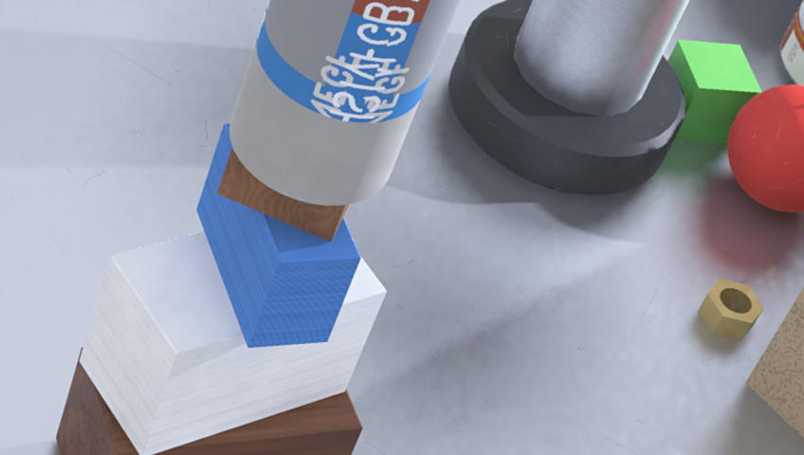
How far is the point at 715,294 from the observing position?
1060 mm

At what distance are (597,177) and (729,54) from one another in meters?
0.123

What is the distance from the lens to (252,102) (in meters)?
0.747

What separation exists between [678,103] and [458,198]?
0.133 meters

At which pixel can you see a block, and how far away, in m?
[711,87], 1.136 m

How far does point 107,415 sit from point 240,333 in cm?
7.2

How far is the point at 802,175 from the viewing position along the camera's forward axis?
1.101 meters

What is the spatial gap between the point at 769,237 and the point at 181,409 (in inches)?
16.30

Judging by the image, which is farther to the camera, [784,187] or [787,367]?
[784,187]

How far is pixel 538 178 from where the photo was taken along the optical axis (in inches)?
43.01

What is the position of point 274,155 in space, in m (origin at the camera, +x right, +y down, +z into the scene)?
(-0.044, -0.024, 0.747)

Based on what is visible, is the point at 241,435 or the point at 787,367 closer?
the point at 241,435

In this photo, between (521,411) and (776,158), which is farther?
(776,158)

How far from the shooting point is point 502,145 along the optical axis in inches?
42.94

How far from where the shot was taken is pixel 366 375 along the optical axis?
974 millimetres

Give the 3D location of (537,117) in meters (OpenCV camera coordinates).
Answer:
(0.067, -0.055, 1.081)

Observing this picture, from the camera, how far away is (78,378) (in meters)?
0.866

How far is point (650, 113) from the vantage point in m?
1.110
